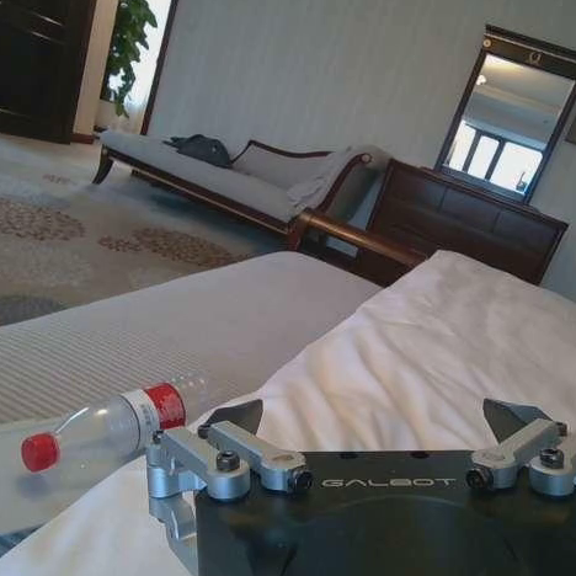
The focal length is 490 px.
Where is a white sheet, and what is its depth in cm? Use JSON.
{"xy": [399, 378], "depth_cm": 51.0}
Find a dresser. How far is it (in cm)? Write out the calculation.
Location: (426, 211)
Endpoints: (379, 194), (551, 257)
Apparent size = √((551 - 379)² + (257 - 194)²) = 183 px
Real size ≈ 110.4 cm
Depth = focal length · real size / apparent size = 490 · 110.4 / 183 = 295.6 cm
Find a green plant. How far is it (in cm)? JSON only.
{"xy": [120, 63], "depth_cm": 462.1}
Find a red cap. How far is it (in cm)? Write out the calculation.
Location: (41, 448)
Endpoints: (22, 458), (58, 446)
Apparent size = √((58 - 22)² + (458 - 446)²) = 38 px
Real size ≈ 3.4 cm
Depth = focal length · real size / apparent size = 490 · 3.4 / 38 = 43.8 cm
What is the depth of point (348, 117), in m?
3.437
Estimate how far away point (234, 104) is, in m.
3.621
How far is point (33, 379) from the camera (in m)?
0.583
